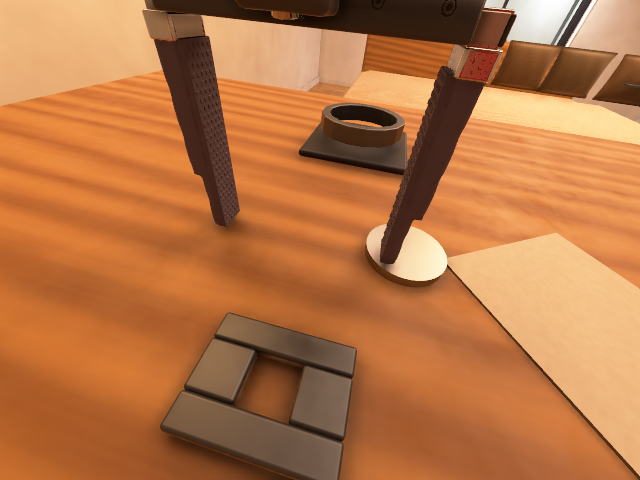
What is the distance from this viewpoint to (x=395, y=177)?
304mm

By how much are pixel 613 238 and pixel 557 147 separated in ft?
0.901

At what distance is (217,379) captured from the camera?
119mm

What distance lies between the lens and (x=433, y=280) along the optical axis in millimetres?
182

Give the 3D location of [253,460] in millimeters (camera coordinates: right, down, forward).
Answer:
(-27, 88, 100)

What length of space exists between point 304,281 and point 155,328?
9.3 centimetres

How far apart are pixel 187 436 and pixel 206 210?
17.1cm

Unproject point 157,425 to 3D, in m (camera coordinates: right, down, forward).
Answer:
(-0.073, 0.084, 0.112)

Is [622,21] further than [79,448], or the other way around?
[622,21]

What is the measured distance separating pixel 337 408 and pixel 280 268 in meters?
0.097

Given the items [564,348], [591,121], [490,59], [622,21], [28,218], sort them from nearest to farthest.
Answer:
[490,59]
[564,348]
[28,218]
[591,121]
[622,21]

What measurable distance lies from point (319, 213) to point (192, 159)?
0.115 m

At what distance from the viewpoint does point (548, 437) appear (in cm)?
12.2

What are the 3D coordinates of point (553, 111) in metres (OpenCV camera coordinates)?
(1.427, -0.785, 1.521)

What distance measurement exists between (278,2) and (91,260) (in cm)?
19.8

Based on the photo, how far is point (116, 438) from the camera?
10.8 cm

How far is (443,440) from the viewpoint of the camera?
117mm

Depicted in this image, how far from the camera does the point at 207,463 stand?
105 mm

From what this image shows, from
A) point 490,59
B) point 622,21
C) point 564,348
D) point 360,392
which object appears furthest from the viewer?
point 622,21

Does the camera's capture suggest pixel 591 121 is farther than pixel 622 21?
No

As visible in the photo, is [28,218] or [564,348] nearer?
[564,348]

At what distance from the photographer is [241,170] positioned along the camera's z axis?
28.5 centimetres

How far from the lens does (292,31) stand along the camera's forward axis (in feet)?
9.060
